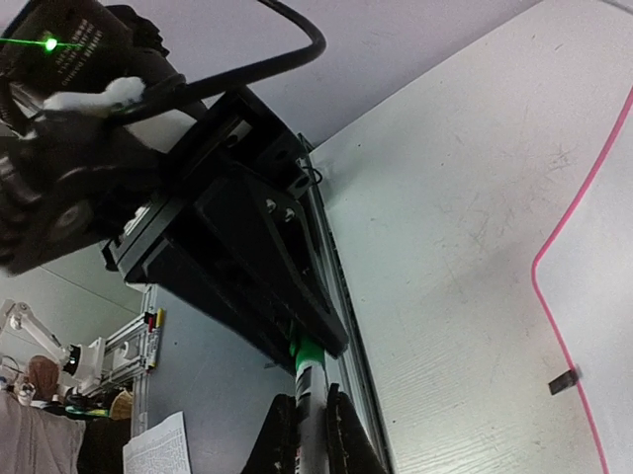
Input: what depth is the printed sheet at (158, 444) at
Output: 0.555 meters
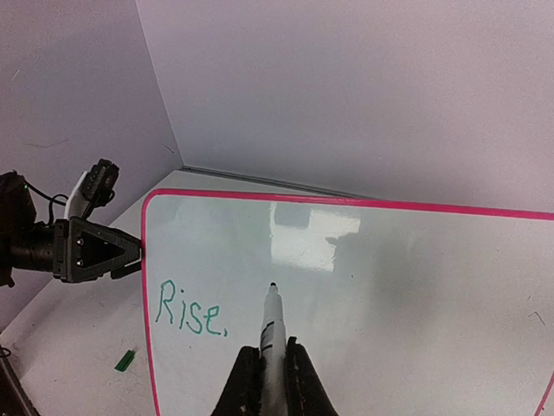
Input: what depth is the point at (16, 107) at
Output: 0.466 meters
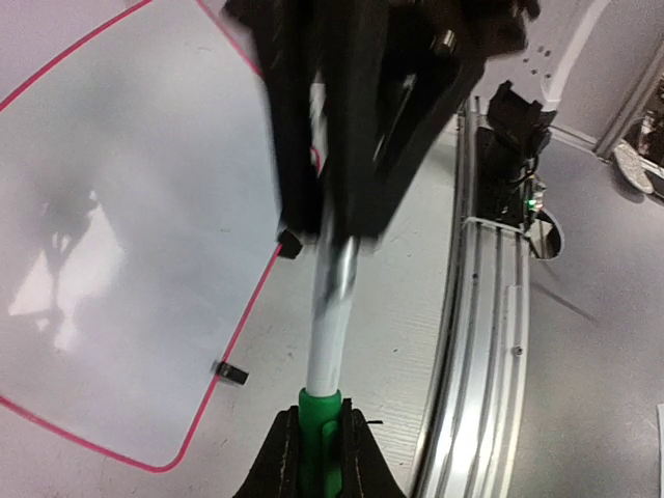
Input: what depth is the point at (557, 325) at
Output: 0.363 meters
